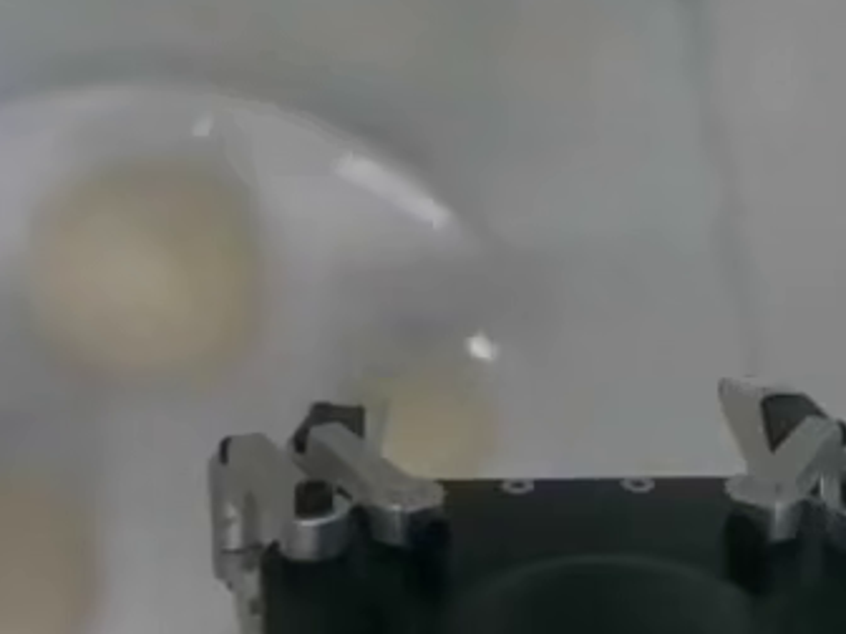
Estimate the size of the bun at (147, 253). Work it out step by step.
Actual size ≈ 8.4 cm
Opposite edges: (147, 157), (147, 376)
Apparent size = 376 − 157 = 219 px
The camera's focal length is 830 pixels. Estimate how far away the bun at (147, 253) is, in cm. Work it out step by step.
Distance from the camera = focal length × actual size / apparent size = 830 × 8.4 / 219 = 31.8 cm
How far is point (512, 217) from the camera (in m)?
0.431
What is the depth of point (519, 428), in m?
0.397
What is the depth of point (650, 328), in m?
0.466
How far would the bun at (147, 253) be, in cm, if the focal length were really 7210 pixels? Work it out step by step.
Distance from the camera = focal length × actual size / apparent size = 7210 × 8.4 / 219 = 276.5 cm
